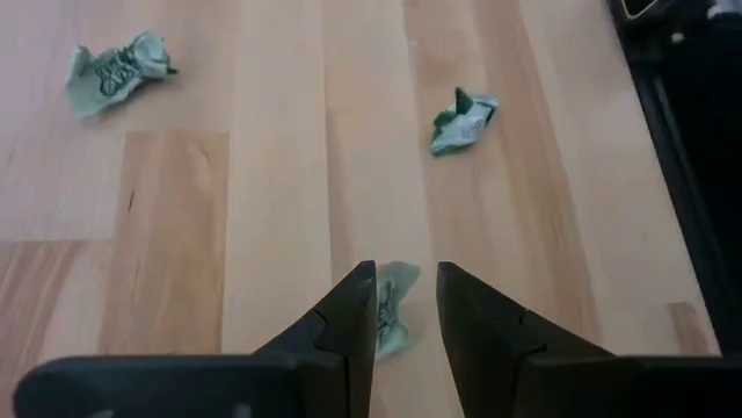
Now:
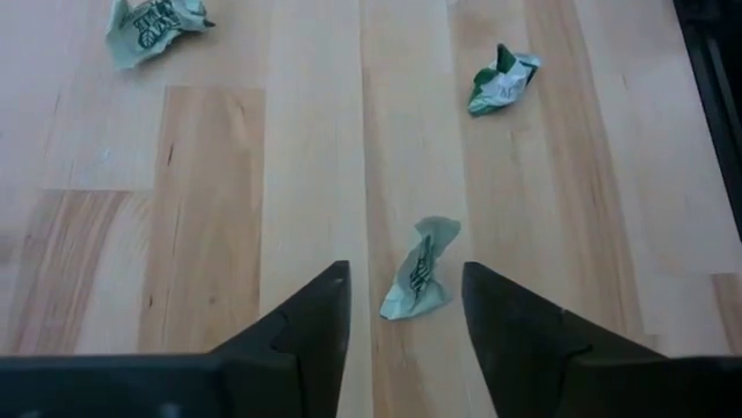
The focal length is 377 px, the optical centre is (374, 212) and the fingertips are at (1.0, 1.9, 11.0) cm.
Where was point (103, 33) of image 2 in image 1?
[62, 83]
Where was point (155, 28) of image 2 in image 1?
[117, 76]
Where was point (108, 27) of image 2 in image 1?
[67, 77]
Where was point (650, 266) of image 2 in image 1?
[611, 298]
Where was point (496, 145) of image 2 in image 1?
[459, 183]
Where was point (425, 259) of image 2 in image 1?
[387, 304]
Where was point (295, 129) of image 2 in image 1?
[258, 173]
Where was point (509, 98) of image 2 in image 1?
[469, 138]
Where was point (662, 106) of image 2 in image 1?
[615, 140]
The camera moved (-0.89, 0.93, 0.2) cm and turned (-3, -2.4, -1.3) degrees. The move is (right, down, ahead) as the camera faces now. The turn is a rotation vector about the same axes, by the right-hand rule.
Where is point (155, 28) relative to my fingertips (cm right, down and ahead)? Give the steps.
In image 1: (117, 76)
Lens distortion: small
Corrected for the turn = (117, 76) rotated by (3, 2.4, 1.3) degrees = (138, 52)
Shift in y = 52 − 28 = 24 px
Pixels from centre = 52 − 212 = -160 px
Depth = (focal length × move down − pixels from centre × move ahead) / shift = (377 × 0.93 − (-160) × 0.2) / 24 = (350.61 − (-32)) / 24 = 382.61 / 24 = 15.9 cm
Right of the camera = (x − centre x) × depth / focal length = (155 − 374) × 15.9 / 377 = -9.2 cm
Down from the camera = (y − centre y) × depth / focal length = (28 − 212) × 15.9 / 377 = -7.8 cm
Offset = (right, down, depth) − fingertips = (-9.2, -7.8, 15.9) − (1.0, 1.9, 11.0) = (-10.2, -9.7, 4.9) cm
Between the fingers? no
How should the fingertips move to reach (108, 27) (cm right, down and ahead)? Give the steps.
In image 1: (67, 77)
Lens distortion: small
Corrected for the turn = (67, 77) rotated by (3, 2.4, 1.3) degrees = (90, 52)
Shift in y = 52 − 27 = 25 px
Pixels from centre = 52 − 212 = -160 px
Depth = (focal length × move down − pixels from centre × move ahead) / shift = (377 × 0.93 − (-160) × 0.2) / 25 = (350.61 − (-32)) / 25 = 382.61 / 25 = 15.3 cm
Right of the camera ≈ -11.0 cm
Down from the camera ≈ -7.6 cm
Offset = (right, down, depth) − fingertips = (-11.0, -7.6, 15.3) − (1.0, 1.9, 11.0) = (-12.0, -9.5, 4.3) cm
Between the fingers? no
